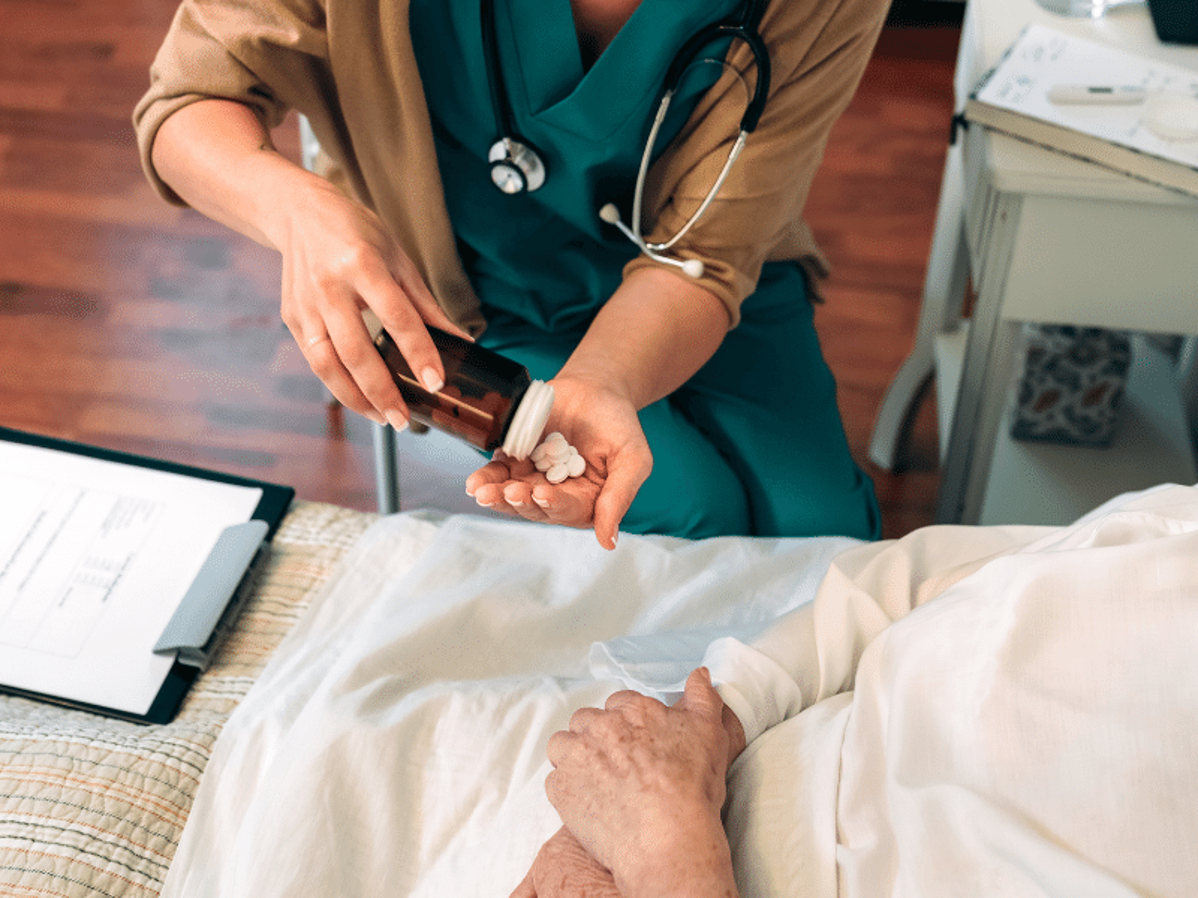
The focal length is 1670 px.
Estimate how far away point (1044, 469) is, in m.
1.450
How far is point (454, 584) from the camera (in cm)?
100.7
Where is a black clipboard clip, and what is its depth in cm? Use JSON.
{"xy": [213, 596], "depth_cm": 98.9}
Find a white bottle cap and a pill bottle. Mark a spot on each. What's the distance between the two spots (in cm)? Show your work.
White bottle cap: at (529, 421), depth ≈ 85.6 cm
Pill bottle: at (472, 392), depth ≈ 86.0 cm
Difference across the image ≈ 3.3 cm
Depth difference = 86.0 - 85.6 = 0.4 cm
Distance = sqrt(difference across the image^2 + depth difference^2) = sqrt(3.3^2 + 0.4^2) = 3.3 cm
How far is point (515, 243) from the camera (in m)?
1.128
